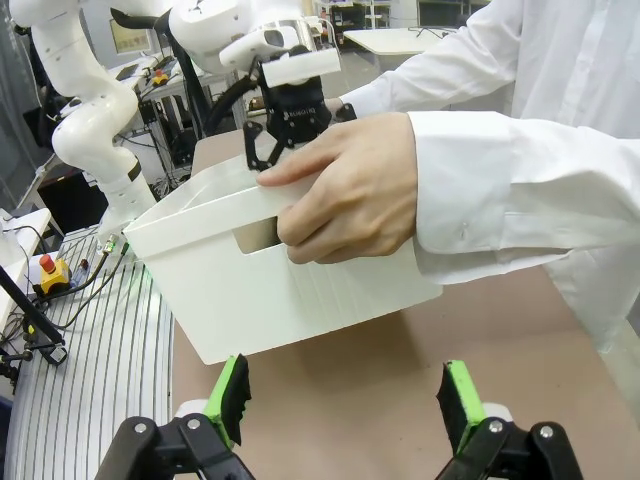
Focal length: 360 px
Compare pixel column 578, row 429 with pixel column 580, row 286: which one is closer to the camera? Reply in plain English.
For pixel column 578, row 429 versus pixel column 580, row 286, closer to the camera is pixel column 578, row 429.
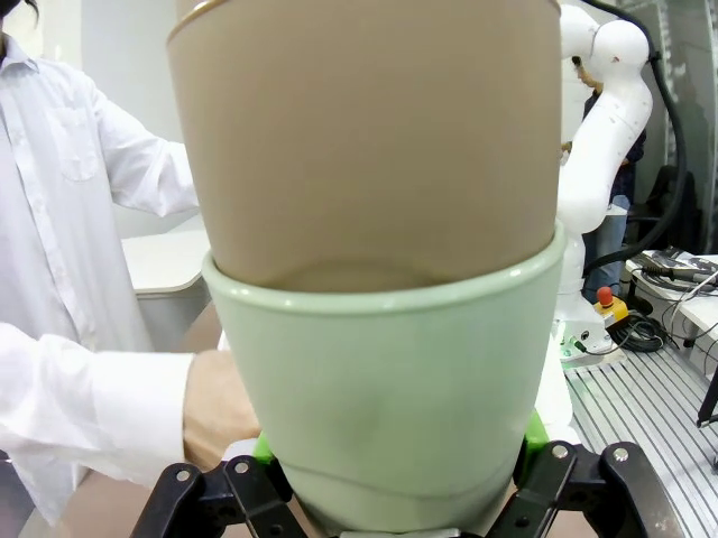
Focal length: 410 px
Compare pixel column 591, row 406 with the mint cup at pixel column 387, row 392: which one is closer to the camera? Reply in plain English.
For pixel column 591, row 406 versus the mint cup at pixel column 387, row 392, closer to the camera is the mint cup at pixel column 387, row 392.
